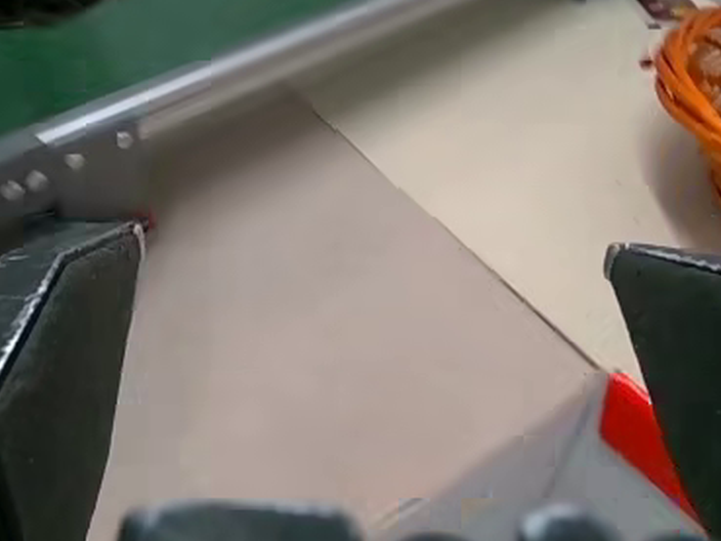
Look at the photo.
How far does pixel (546, 288) lie from the point of view of this shot?
Options: 6.5 inches | 9.6 inches | 14.2 inches
14.2 inches
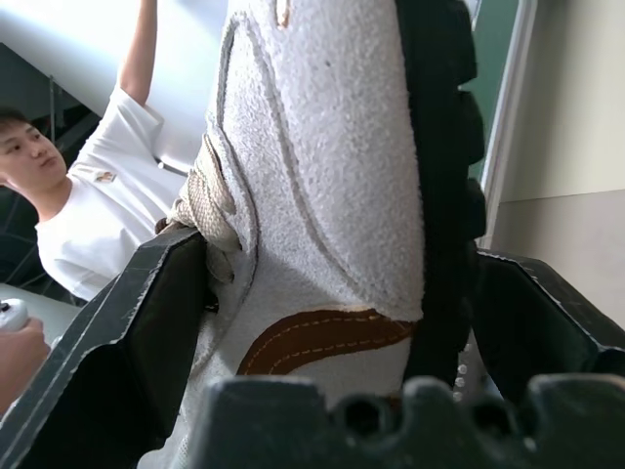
How far does pixel (55, 241) lie from the point of view of this shot?
Options: 35.6 inches | 51.3 inches
35.6 inches
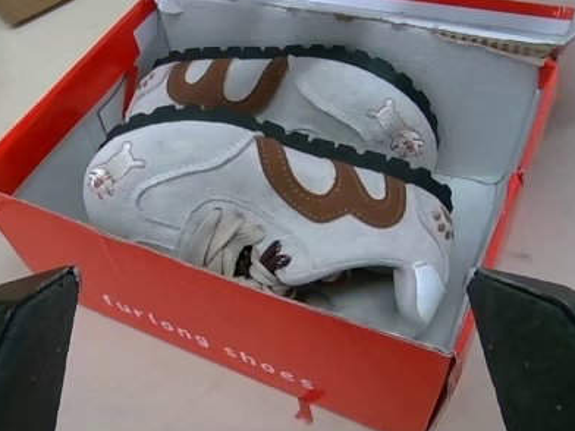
How far does pixel (163, 24) lie from the point of view of this shot?
Options: 20.9 inches | 12.3 inches
12.3 inches
